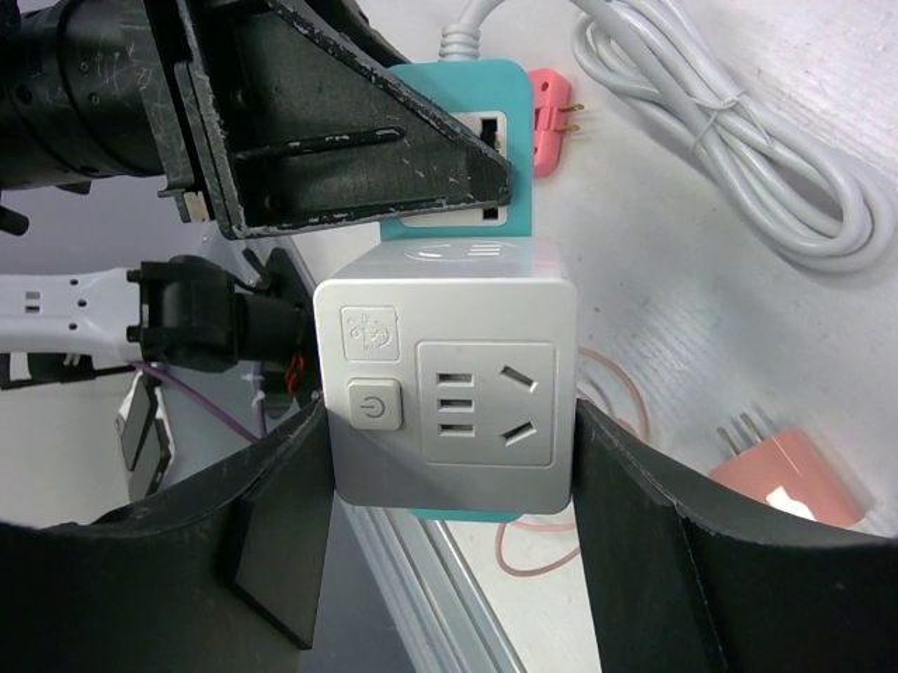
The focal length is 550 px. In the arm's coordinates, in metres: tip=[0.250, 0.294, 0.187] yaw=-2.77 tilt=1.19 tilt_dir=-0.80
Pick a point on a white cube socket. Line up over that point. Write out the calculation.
White cube socket: pixel (446, 335)
Where the gripper would land: (455, 411)
Offset right in the picture ≈ 0.022 m
Offset up in the picture ≈ 0.015 m
Picture right, in the arm's axes = (cos(yaw), sin(yaw)) = (cos(-2.77), sin(-2.77)) = (-0.932, -0.363)
Picture up, in the arm's axes = (-sin(yaw), cos(yaw)) = (0.363, -0.932)
Move = offset right × picture right + offset up × picture up = 0.022 × (-0.932, -0.363) + 0.015 × (0.363, -0.932) = (-0.015, -0.022) m
Target = tip + move = (0.250, 0.294) + (-0.015, -0.022) = (0.235, 0.272) m
Distance to move = √((-0.015)² + (-0.022)²) = 0.027 m
Lined up before the move (within 0.02 m)? 0.027 ≥ 0.02, so no
